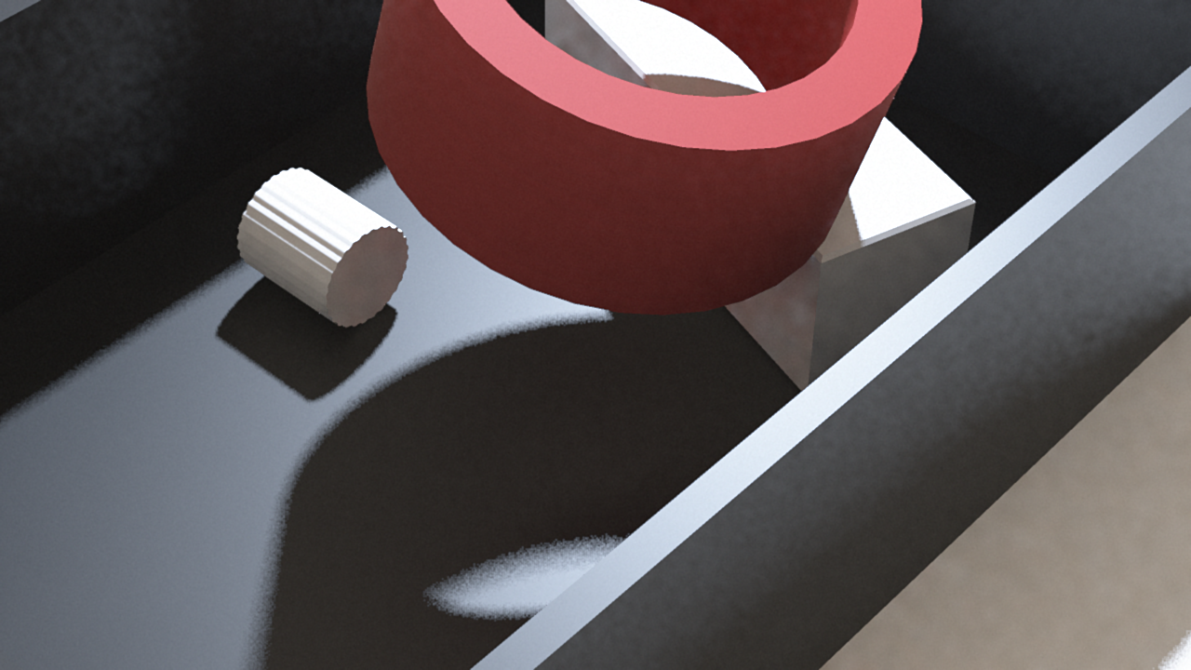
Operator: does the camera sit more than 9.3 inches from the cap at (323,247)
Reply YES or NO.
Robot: YES
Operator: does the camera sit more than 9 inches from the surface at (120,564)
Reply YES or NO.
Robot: YES
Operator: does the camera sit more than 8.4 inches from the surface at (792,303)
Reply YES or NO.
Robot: YES
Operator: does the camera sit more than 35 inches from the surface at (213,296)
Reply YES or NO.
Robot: NO
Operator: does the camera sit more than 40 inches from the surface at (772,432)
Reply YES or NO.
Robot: NO
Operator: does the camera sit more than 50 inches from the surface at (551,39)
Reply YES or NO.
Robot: NO
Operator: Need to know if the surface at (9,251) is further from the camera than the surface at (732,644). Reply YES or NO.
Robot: YES
